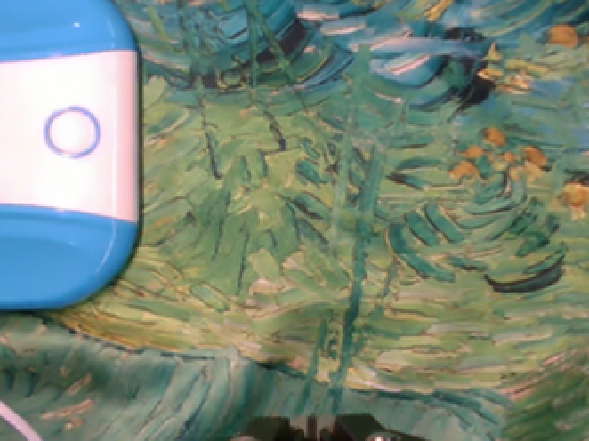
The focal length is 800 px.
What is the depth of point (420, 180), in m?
0.438
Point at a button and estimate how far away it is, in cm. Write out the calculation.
Location: (72, 125)
Endpoints: (47, 132), (100, 132)
Size in pixels = 100 − 47 = 53 px
True size ≈ 2.6 cm
Distance = focal length × true size / size in pixels = 800 × 2.6 / 53 = 39.2 cm
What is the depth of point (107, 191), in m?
0.405
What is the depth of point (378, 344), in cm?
43.3
